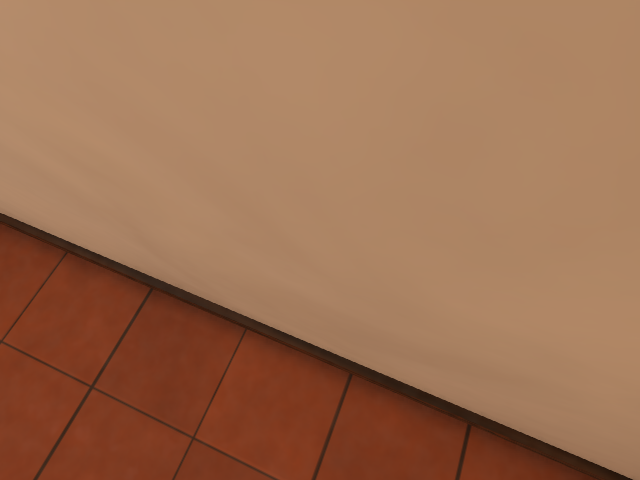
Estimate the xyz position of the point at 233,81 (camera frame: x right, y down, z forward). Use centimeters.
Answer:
(-3.9, -7.1, 16.4)

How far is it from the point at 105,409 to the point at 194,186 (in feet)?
2.919

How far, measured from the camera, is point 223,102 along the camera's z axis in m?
0.181

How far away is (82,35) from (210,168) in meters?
0.098

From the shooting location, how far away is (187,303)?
100.9 centimetres

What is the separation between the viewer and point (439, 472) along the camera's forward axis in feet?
2.763

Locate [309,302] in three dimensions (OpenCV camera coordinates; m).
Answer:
(-0.014, 0.084, 0.495)

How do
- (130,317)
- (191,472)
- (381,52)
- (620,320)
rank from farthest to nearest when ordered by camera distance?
(130,317)
(191,472)
(620,320)
(381,52)

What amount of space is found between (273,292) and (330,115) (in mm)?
400

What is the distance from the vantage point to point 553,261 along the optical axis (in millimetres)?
189

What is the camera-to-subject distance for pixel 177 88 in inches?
7.30

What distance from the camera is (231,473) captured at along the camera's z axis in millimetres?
852

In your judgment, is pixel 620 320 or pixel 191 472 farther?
pixel 191 472

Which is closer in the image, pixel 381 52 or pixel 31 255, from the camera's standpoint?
pixel 381 52

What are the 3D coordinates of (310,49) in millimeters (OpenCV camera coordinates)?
(-3, -69, 133)

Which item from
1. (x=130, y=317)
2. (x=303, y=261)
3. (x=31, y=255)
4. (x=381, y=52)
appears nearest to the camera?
(x=381, y=52)

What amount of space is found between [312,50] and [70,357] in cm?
112.7

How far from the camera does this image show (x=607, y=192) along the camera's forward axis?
136mm

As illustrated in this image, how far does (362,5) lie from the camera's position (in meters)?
0.111

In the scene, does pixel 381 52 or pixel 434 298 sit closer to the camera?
pixel 381 52

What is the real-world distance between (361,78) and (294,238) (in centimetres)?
18.4

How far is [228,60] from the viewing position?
0.154 meters

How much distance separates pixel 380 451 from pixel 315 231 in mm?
786
